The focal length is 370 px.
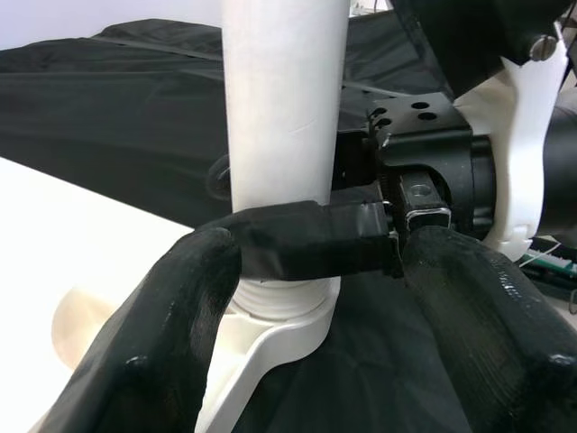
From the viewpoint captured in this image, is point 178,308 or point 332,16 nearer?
point 178,308

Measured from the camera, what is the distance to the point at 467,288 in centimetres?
7.1

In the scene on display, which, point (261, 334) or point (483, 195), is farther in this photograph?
point (261, 334)

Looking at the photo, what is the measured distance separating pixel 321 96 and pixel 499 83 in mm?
50

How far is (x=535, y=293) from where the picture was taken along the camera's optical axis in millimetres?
64

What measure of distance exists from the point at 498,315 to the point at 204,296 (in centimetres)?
5.3

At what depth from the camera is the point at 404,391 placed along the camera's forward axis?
160mm

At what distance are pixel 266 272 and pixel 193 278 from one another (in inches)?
1.79

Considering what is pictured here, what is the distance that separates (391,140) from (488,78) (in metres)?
0.030

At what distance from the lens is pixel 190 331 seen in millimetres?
64

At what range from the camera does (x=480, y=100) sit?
108 millimetres

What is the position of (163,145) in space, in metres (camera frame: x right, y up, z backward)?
(-0.099, 0.054, -0.287)

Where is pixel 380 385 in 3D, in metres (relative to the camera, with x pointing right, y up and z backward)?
(0.041, -0.076, -0.162)

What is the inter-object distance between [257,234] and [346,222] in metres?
0.027

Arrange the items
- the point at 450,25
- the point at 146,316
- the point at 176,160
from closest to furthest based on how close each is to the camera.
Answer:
the point at 146,316 < the point at 450,25 < the point at 176,160

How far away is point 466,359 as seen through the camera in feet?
0.225

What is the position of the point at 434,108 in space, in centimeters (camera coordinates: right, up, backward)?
(4.9, 3.6, -12.3)

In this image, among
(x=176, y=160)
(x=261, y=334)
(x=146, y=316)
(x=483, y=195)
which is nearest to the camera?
(x=146, y=316)

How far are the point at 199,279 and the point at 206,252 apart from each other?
0.034ft

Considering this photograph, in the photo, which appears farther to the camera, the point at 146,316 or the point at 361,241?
the point at 361,241

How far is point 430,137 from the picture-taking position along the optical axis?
111 millimetres

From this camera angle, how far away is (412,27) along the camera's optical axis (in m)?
0.090

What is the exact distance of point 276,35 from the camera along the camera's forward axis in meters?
0.103
